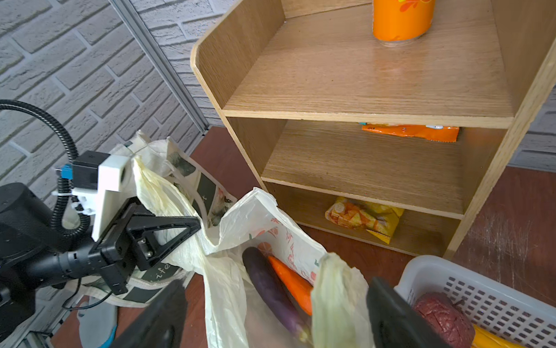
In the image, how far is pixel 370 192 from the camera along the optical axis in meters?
0.352

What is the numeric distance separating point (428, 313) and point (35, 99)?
2.802 feet

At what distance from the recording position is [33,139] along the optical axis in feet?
1.763

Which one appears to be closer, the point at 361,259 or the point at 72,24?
the point at 361,259

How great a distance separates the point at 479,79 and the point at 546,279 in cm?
35.7

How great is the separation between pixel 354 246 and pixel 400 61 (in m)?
0.342

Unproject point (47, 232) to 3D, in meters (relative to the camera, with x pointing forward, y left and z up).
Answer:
(0.256, 0.251, -0.059)

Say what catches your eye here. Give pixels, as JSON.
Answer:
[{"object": "carrot", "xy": [291, 284]}, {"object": "purple aubergine", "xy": [273, 293]}]

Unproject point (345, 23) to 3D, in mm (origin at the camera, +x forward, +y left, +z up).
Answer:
(353, -105, 221)

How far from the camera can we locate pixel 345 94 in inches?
10.22

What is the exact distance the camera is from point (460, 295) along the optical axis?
0.339 meters

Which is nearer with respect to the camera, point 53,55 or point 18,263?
point 18,263

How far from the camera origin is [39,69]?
52.1 centimetres

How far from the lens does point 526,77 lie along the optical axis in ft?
0.554

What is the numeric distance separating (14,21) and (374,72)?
73.2cm

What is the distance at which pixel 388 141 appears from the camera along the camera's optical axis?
39.1cm

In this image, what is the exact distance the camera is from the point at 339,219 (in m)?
0.489
